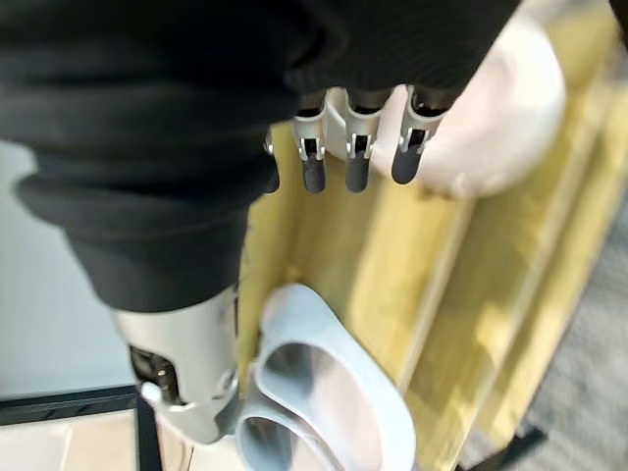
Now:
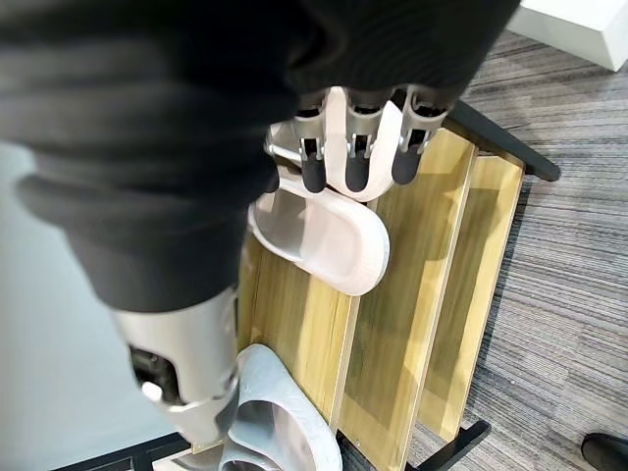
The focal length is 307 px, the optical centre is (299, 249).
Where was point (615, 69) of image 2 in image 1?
out of view
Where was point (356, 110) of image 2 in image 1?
on the gripper
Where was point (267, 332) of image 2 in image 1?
[310, 271]
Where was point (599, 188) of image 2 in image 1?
out of view
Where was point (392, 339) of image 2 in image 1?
[464, 305]
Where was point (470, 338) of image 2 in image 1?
[548, 326]
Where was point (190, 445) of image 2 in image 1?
hidden
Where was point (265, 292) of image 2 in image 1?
[313, 224]
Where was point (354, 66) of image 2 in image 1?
on the gripper
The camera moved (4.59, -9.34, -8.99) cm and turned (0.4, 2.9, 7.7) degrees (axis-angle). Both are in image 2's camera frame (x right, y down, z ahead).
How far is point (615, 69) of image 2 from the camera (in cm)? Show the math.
Match in image 1: out of view, so can't triangulate
Depth ≈ 46.5 cm
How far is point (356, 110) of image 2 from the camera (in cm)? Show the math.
Match in image 1: it moves with the camera, so can't triangulate
Depth ≈ 14.0 cm
